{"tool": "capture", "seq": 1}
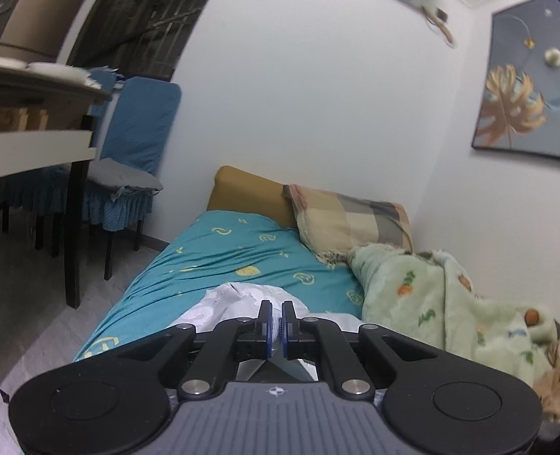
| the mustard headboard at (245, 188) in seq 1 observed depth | 1229 mm. |
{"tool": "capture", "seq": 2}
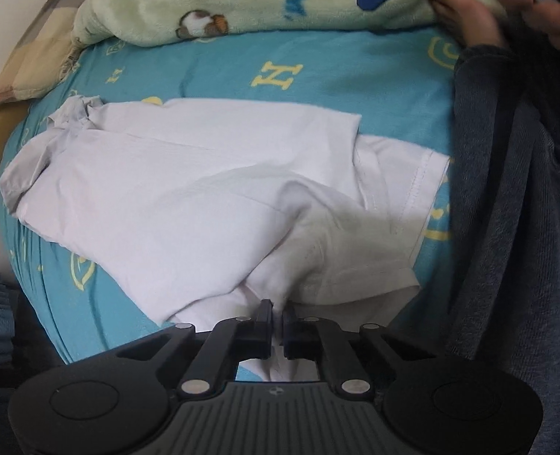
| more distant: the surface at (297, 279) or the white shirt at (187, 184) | The white shirt at (187, 184). |
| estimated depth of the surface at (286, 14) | 264 mm. |
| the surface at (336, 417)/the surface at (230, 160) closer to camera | The surface at (336, 417). |
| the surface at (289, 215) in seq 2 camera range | 162 mm. |
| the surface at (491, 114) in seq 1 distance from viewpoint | 919 mm. |
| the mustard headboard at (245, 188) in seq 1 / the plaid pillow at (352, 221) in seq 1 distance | 497 mm. |
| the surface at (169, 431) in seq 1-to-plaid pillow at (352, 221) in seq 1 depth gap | 1137 mm. |
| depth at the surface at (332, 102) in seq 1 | 1264 mm. |
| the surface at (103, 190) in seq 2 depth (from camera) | 237 mm. |
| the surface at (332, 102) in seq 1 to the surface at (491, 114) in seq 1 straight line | 819 mm. |
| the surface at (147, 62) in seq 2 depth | 357 mm. |
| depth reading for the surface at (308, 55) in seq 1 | 1192 mm. |
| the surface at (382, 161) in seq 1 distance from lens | 1352 mm. |
